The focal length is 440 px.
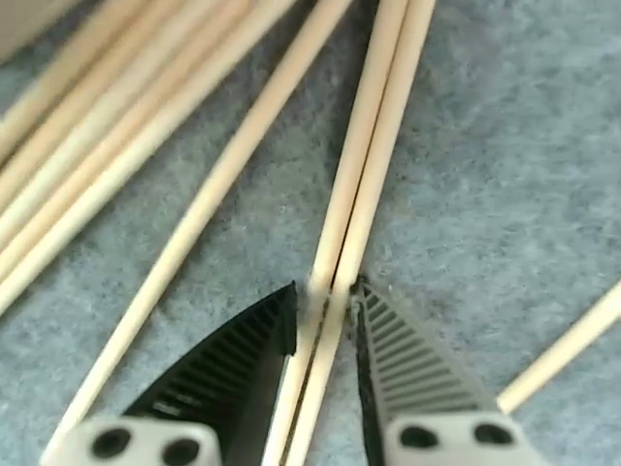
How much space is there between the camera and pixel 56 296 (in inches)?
5.13

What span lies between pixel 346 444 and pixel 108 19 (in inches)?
5.54

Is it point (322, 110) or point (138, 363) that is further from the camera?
point (138, 363)

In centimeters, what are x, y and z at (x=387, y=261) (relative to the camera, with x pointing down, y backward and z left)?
(0.8, -11.9, -2.1)

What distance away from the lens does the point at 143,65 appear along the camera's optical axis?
9.8 cm

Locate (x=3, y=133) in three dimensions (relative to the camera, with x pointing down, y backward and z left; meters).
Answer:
(-0.024, -0.107, 0.075)

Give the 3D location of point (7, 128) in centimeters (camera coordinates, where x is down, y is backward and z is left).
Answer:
(-2.5, -10.6, 7.4)

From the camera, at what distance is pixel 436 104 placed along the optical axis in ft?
0.333

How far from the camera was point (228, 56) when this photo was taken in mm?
96

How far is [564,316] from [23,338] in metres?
0.162

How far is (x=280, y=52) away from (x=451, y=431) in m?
0.084

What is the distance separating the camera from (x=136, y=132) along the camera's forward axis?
0.341ft

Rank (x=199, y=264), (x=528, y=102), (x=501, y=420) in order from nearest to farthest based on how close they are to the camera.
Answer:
(x=501, y=420), (x=528, y=102), (x=199, y=264)

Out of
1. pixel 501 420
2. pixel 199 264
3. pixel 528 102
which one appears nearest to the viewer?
pixel 501 420

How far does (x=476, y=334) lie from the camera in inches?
4.99

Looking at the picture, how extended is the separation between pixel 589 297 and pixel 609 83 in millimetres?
56

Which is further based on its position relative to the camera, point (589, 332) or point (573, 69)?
point (589, 332)

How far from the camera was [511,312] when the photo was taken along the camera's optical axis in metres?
0.123

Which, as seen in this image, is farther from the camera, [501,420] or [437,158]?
[437,158]

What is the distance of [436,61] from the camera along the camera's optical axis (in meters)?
0.098

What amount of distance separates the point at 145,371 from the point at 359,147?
0.098m

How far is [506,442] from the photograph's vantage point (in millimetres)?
74

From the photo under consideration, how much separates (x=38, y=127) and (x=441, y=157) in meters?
0.098
